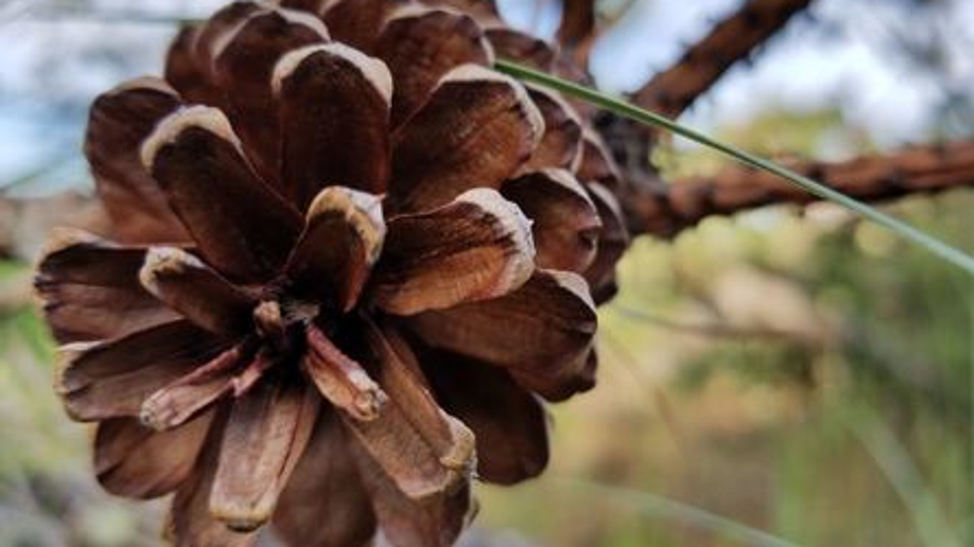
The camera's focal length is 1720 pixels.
Quick one: depth of the pine cone at [335, 265] (m)? Just the number.
Answer: 0.182
Let me know whether the spot at [99, 383] is farther from the camera than 0.1 m.
Answer: yes
depth from camera for the spot at [546, 335]
[m] Just the number.
Answer: 0.184
Straight-line distance, the pine cone at [335, 265] to the spot at [546, 335] (m)? Just the number.
Answer: 0.023
Estimate the camera's range to the spot at [268, 213]. [m] Just the number.
Answer: 0.189
Along the viewing direction, how far away is the spot at [287, 348] (m)? Just the number.
Answer: 0.184
Between the spot at [268, 213] and the spot at [99, 383], how far is it (m)? Just the number.
Answer: 0.026
